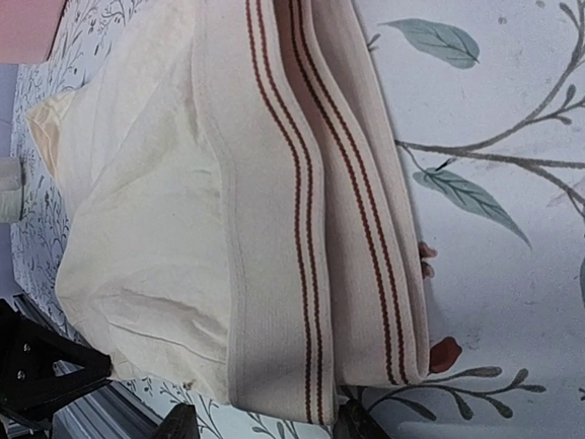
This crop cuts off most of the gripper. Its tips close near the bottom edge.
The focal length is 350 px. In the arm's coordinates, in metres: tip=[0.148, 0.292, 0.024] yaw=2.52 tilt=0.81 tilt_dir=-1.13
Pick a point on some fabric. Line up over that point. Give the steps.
Fabric: pixel (241, 255)
Where the gripper would land: (266, 417)
Offset right in the picture ~ -0.012 m
Offset up in the picture ~ 0.047 m
Picture right, in the arm's axes = (cos(yaw), sin(yaw)) = (cos(2.52), sin(2.52)) = (-0.813, 0.582)
Picture up, in the arm's axes = (-sin(yaw), cos(yaw)) = (-0.582, -0.813)
Move = offset right * picture right + offset up * picture up = -0.012 * (-0.813, 0.582) + 0.047 * (-0.582, -0.813) = (-0.018, -0.045) m
New position = tip + move = (0.148, 0.292) + (-0.018, -0.045) = (0.130, 0.247) m
Length of the move = sqrt((-0.018)**2 + (-0.045)**2) = 0.048 m
Lined up before the move (within 0.02 m)? 0.048 >= 0.02, so no
